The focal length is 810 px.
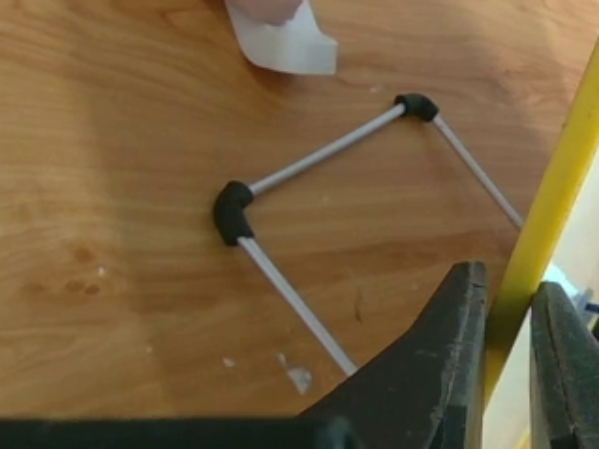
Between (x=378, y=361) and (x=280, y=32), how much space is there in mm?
277

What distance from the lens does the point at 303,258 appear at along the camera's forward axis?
33.1 centimetres

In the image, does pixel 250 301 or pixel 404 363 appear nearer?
pixel 404 363

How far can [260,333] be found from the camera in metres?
0.305

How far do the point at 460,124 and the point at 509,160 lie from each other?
1.62 inches

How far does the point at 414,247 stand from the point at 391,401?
0.954 ft

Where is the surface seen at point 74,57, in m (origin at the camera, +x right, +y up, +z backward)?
(-0.075, 0.058, -0.306)

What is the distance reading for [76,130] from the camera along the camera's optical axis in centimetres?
29.5

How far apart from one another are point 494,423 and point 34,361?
153 mm

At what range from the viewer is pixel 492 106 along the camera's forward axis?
466mm

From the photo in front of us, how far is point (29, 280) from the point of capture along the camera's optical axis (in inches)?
10.46

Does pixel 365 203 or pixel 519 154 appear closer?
pixel 365 203

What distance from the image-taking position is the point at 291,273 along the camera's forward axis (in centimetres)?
32.5

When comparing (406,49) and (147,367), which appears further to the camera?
(406,49)

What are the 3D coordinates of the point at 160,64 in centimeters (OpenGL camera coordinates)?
(-5.0, 6.1, -32.8)

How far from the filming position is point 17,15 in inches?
11.81

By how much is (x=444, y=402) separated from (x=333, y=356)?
23.7cm

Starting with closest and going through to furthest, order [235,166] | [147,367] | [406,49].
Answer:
[147,367], [235,166], [406,49]

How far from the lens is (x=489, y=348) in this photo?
136 millimetres

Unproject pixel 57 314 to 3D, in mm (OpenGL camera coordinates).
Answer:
(-69, -26, -267)

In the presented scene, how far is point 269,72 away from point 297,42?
1.8 centimetres

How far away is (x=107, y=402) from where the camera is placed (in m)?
0.264

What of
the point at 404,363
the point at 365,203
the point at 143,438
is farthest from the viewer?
the point at 365,203
